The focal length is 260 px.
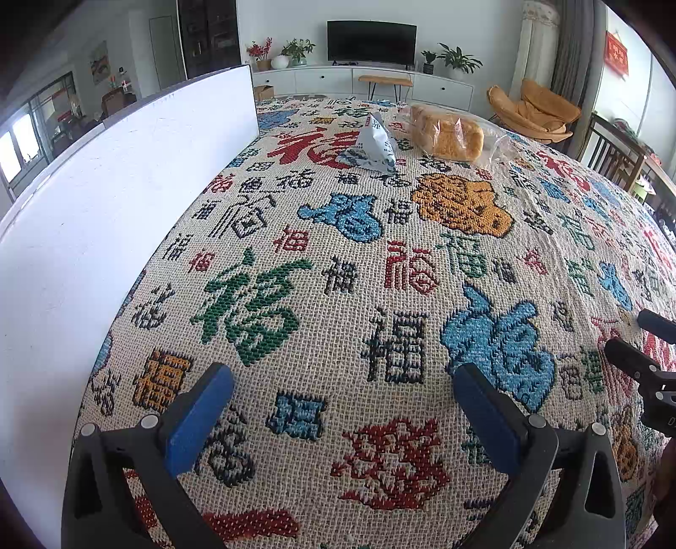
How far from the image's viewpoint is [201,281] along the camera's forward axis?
0.464 ft

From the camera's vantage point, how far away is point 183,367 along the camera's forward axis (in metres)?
0.110

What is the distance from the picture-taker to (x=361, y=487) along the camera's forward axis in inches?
3.21

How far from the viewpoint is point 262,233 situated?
0.165 m

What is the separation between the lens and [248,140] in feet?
0.833

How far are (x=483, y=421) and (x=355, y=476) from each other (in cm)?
5.4

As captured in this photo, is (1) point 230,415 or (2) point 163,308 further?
(2) point 163,308

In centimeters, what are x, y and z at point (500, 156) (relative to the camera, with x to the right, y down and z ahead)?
(21.0, -17.8, 26.2)

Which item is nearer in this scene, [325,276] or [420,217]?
[325,276]

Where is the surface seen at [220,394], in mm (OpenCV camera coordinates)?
(-49, 42, 92)

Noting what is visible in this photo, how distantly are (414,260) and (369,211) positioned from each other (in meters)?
0.053

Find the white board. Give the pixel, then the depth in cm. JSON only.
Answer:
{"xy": [127, 203], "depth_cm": 11.9}

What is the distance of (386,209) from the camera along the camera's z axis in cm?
18.0

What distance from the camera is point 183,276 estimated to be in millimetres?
144

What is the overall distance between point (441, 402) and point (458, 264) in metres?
0.086

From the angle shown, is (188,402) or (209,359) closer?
(188,402)

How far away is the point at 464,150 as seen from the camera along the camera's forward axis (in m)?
0.224

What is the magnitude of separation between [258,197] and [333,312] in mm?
122
